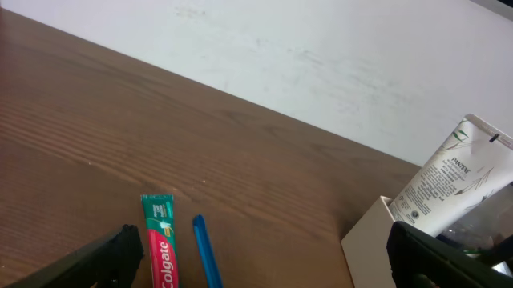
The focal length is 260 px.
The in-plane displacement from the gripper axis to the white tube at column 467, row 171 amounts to 18.5cm right and 5.1cm down.
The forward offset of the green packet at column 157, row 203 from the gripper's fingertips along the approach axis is 14.5cm.
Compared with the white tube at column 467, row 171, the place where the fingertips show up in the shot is lower.
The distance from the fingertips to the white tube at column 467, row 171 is 23.0cm.
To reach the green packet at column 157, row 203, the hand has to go left.
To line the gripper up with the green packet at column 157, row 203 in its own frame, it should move 10.8cm left and 10.2cm down.
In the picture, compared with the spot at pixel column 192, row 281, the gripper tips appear higher.
